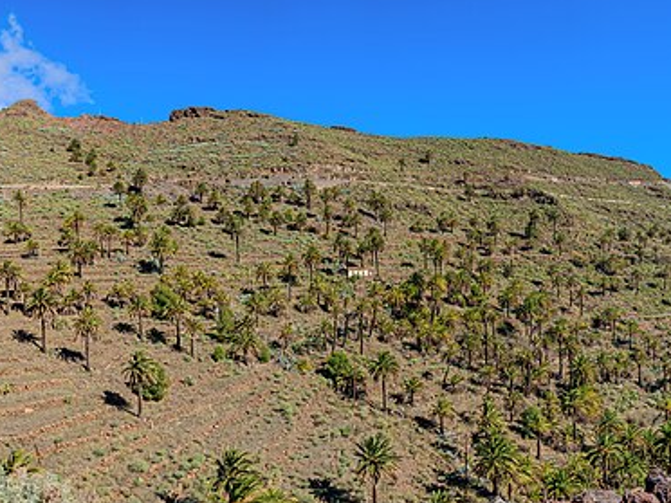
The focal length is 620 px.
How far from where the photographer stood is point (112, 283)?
75776 millimetres

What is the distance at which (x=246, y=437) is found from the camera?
52600mm

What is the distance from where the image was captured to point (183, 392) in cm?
5786

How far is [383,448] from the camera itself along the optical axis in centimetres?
4838

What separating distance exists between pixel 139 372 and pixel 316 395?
809 inches

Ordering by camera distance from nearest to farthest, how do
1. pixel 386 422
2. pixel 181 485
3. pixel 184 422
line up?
pixel 181 485, pixel 184 422, pixel 386 422

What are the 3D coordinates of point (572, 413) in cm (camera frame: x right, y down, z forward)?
(2750, 1911, 7448)

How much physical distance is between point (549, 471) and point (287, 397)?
24943 mm

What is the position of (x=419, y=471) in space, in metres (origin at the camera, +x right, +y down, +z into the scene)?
(7.40, 19.97, 56.51)

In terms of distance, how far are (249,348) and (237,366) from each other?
12.9 ft

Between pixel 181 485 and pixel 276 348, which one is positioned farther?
pixel 276 348

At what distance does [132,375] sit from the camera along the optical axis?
51899mm

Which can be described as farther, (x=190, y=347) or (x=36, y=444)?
(x=190, y=347)

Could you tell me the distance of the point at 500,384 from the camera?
3161 inches

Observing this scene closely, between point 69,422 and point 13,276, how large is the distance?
25241mm

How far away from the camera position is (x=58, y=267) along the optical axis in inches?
2655

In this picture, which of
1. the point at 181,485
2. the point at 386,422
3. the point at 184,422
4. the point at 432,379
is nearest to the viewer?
the point at 181,485

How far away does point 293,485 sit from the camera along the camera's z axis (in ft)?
154

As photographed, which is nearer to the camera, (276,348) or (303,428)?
(303,428)

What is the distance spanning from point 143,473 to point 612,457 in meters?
41.0

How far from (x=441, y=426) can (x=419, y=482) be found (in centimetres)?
1182

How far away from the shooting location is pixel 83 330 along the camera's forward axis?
5923 cm

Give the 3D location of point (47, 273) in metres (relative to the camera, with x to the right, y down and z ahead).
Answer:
(-34.62, 2.66, 72.02)
